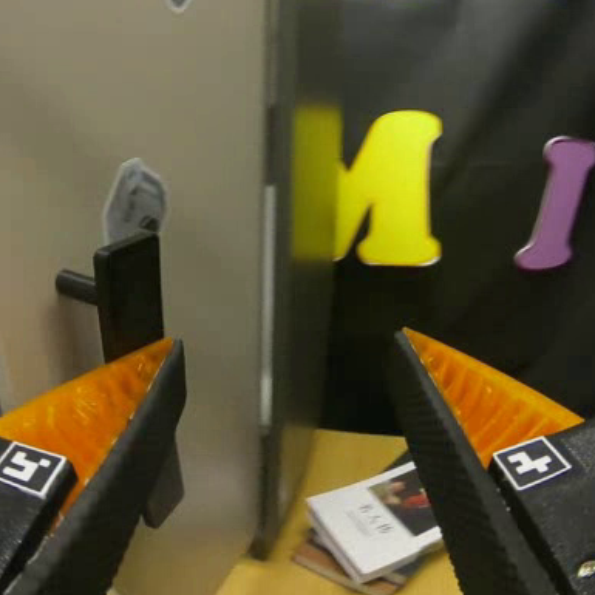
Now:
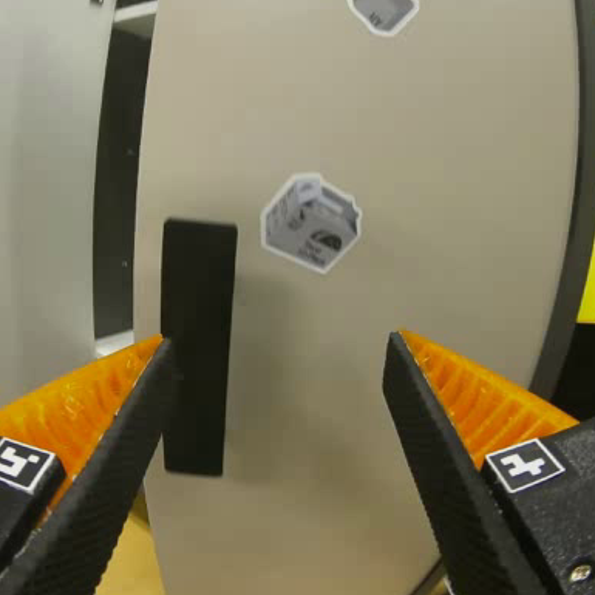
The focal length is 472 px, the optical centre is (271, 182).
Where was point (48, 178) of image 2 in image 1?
out of view
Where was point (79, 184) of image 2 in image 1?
out of view
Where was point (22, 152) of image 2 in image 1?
out of view
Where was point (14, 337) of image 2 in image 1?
out of view
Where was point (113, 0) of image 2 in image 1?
out of view
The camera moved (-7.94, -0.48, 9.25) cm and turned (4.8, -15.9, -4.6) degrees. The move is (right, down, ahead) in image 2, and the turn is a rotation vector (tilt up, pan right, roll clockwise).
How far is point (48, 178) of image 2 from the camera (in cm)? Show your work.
Same point in image 1: out of view, so can't triangulate
Depth ≈ 48.1 cm
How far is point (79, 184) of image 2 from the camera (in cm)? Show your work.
Same point in image 1: out of view, so can't triangulate
Depth ≈ 51.7 cm
